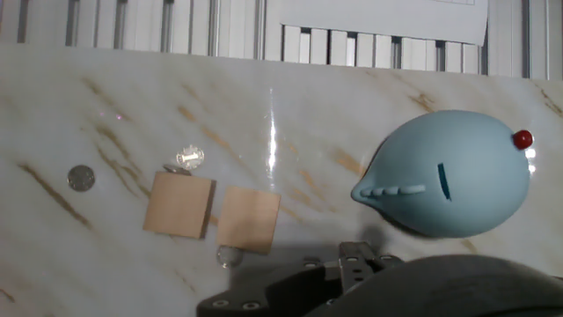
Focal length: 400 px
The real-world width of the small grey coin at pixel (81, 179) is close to 0.025 m.
